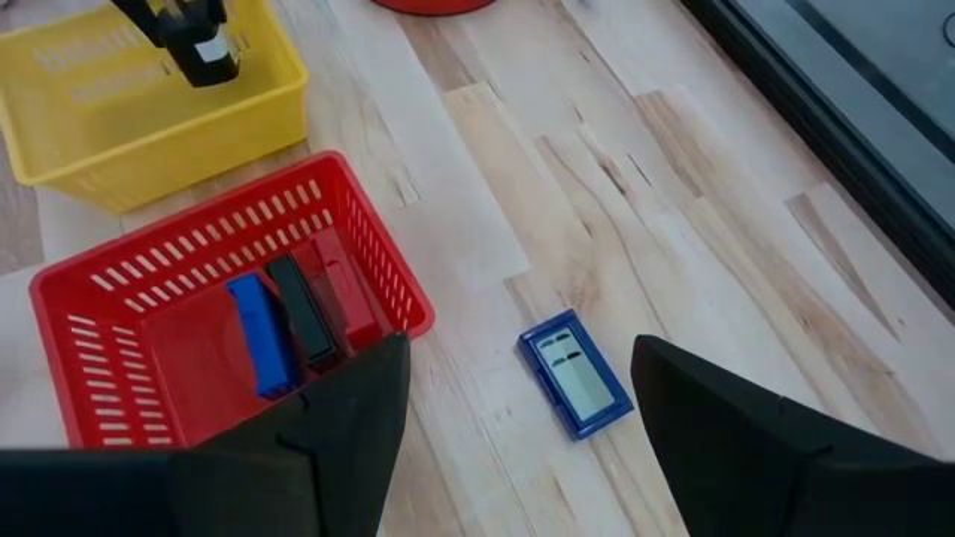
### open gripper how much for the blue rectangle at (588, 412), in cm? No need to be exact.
4

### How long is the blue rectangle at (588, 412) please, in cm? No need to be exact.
6

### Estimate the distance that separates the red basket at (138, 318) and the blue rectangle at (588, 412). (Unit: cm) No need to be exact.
25

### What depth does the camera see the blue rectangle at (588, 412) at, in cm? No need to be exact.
25

